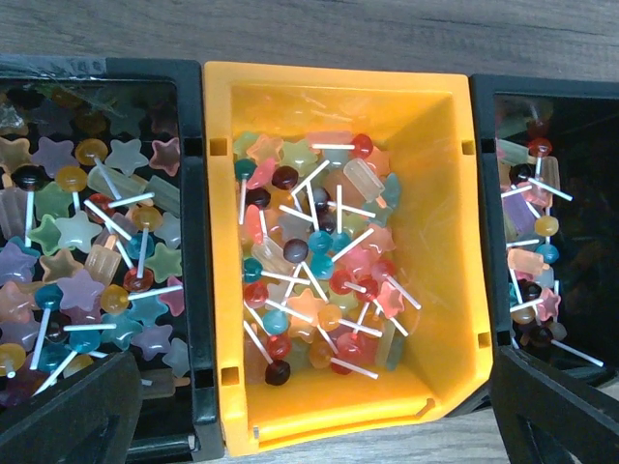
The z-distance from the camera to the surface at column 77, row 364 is 19.1 centimetres.
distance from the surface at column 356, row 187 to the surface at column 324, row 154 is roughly 2.7 centimetres
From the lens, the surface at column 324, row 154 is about 22.5 centimetres away.
